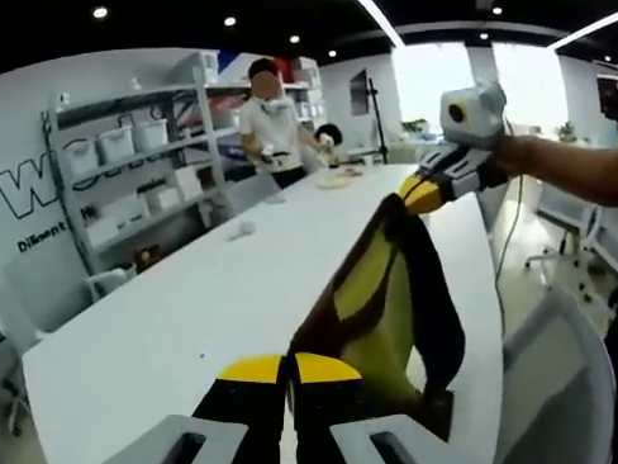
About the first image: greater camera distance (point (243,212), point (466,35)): Point (466,35)
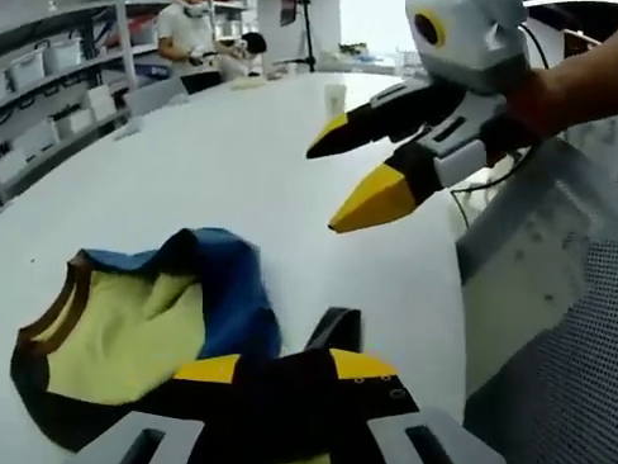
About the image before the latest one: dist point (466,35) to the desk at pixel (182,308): 6.07 m
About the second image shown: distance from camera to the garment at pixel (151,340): 0.16 m
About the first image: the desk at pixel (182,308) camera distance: 0.69 m
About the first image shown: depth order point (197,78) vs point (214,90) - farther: Point (214,90)
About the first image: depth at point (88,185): 1.89 m
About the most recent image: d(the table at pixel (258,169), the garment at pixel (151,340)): 0.34 m
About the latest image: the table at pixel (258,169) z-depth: 0.44 m
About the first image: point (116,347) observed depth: 0.53 m
